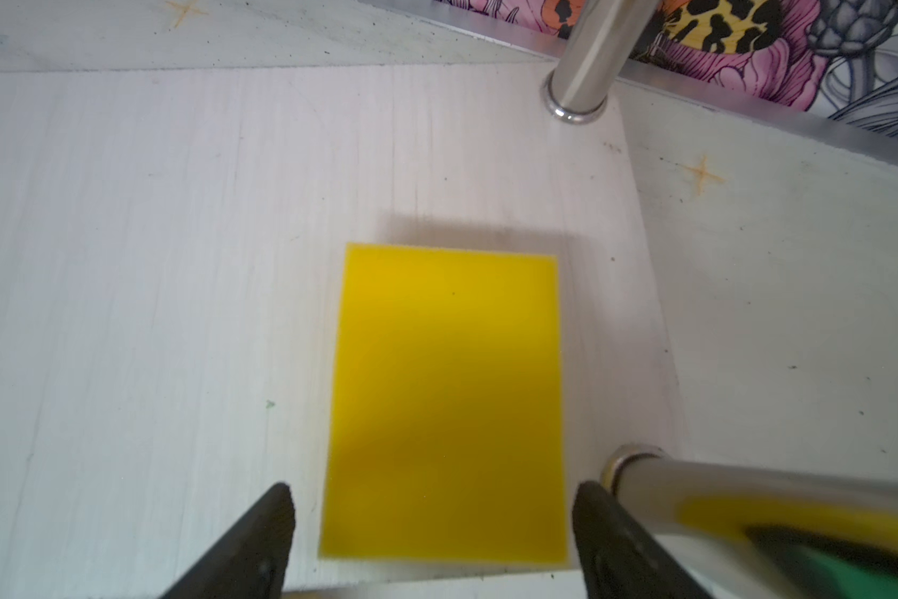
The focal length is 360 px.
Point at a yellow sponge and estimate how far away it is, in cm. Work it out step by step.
Pixel: (445, 484)
Edge pixels: (333, 400), (560, 407)
Size in pixels = sqrt((560 - 333)^2 + (407 - 400)^2) = 227 px
Physical size ≈ 6.9 cm
Distance from the camera = focal length * physical size / size in pixels = 360 * 6.9 / 227 = 10.9 cm
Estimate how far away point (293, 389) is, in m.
0.13
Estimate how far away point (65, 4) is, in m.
0.26
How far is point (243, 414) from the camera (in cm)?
13.0
